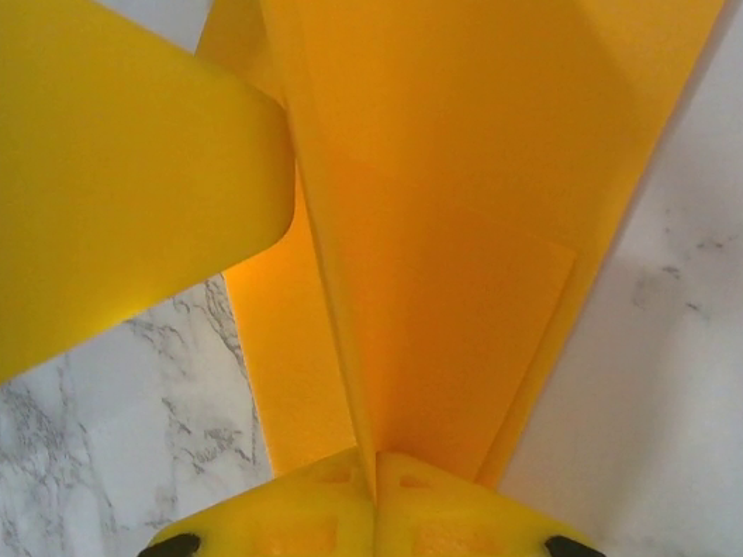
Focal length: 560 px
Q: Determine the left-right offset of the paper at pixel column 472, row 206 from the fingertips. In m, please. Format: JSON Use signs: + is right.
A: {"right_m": 0.015}
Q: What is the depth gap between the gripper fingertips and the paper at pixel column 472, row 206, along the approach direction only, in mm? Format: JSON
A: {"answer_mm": 16}
